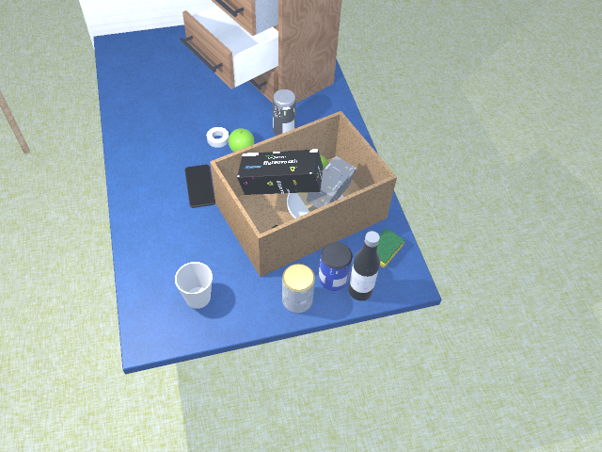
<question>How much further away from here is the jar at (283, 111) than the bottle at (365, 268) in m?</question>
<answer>0.33</answer>
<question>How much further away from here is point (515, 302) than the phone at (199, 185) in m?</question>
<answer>0.66</answer>
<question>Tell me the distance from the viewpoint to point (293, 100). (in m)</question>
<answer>1.66</answer>
